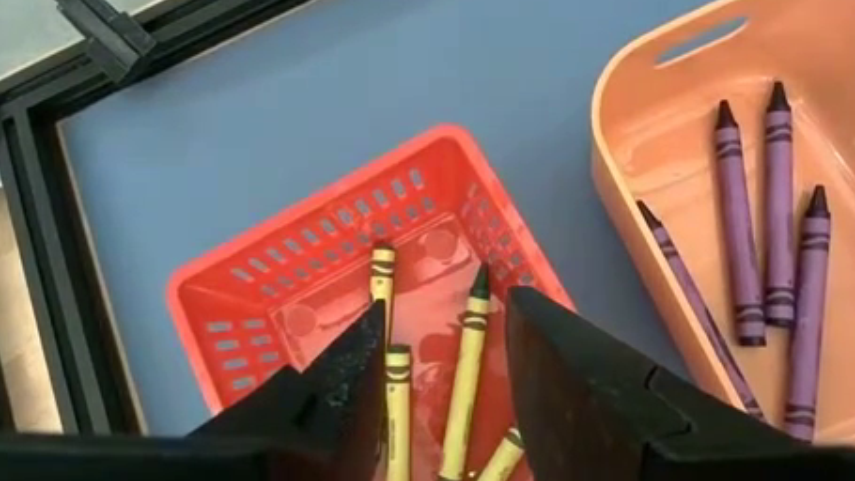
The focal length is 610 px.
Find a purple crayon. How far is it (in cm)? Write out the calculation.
Location: (730, 151)
Opposite edges: (724, 100), (751, 345)
Span in the image = √((751 − 724)² + (345 − 100)²) = 246 px
Physical span ≈ 9.2 cm
Distance = focal length × physical span ÷ span in the image = 610 × 9.2 ÷ 246 = 22.8 cm
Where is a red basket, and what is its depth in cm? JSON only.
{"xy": [269, 295], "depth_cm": 24.0}
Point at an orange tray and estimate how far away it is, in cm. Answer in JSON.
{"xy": [816, 19], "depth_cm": 20.3}
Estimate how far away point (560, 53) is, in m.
0.258
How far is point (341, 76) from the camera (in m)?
0.272
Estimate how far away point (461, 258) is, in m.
0.245
